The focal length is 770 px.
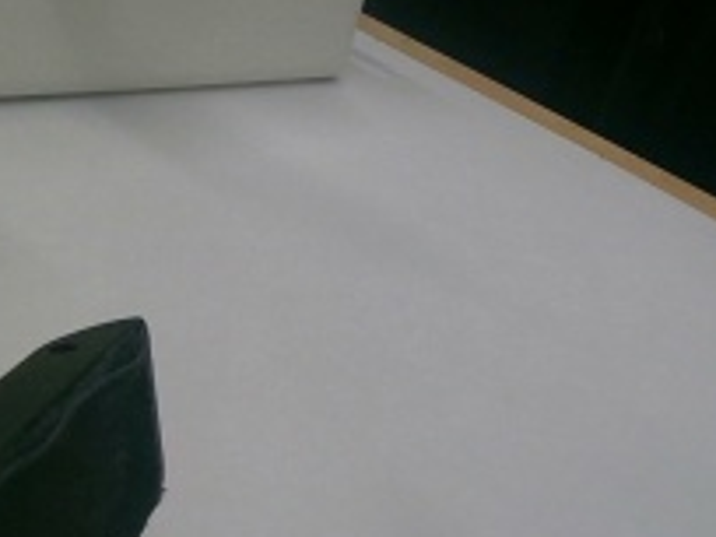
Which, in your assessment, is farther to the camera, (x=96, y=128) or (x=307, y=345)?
(x=96, y=128)

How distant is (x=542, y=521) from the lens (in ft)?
0.692

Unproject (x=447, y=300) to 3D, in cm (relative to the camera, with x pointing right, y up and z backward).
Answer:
(3.6, -1.2, -29.7)

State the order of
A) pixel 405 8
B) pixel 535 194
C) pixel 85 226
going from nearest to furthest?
1. pixel 85 226
2. pixel 535 194
3. pixel 405 8

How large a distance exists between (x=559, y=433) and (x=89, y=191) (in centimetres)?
19.9

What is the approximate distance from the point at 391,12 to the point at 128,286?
1527mm

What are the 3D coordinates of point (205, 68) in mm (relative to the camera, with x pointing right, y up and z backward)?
(-77, 103, -406)

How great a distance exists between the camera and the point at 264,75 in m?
0.435

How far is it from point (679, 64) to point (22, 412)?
69.46 inches

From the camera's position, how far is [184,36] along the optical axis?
0.387 metres

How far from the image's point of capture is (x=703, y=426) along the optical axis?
10.42 inches

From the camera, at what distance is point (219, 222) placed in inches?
12.11

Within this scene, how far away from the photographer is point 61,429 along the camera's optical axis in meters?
0.073

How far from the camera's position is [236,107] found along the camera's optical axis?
1.335 ft

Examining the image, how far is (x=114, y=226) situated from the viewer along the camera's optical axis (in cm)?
29.0

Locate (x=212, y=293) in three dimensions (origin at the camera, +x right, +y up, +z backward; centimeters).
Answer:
(-4.9, -0.9, -26.9)

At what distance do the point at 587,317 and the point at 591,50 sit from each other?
139.0 centimetres

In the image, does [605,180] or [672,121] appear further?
[672,121]

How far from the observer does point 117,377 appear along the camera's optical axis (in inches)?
3.32

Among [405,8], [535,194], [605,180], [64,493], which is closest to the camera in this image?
[64,493]

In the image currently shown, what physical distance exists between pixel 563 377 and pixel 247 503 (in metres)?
0.129

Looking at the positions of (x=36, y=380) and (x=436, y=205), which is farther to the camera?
(x=436, y=205)

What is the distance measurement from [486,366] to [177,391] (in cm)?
10.6
